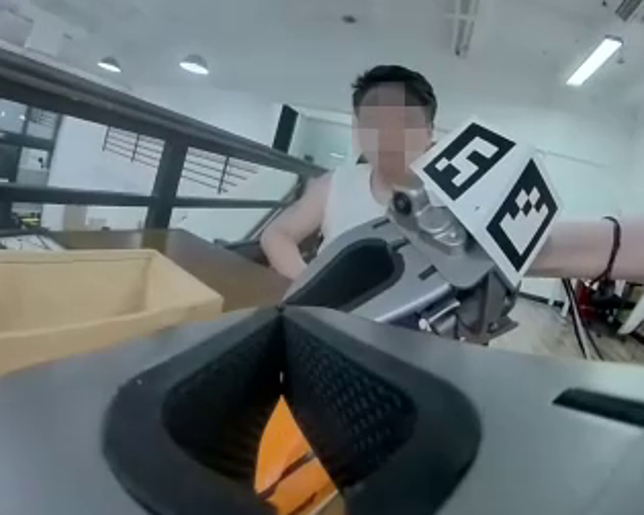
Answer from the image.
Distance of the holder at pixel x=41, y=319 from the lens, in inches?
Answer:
8.3 in
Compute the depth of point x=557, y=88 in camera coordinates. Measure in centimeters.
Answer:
296.6 cm
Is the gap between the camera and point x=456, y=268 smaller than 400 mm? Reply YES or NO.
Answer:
YES
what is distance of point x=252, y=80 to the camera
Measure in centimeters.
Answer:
433.6 cm
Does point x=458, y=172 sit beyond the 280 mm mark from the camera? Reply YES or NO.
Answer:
NO
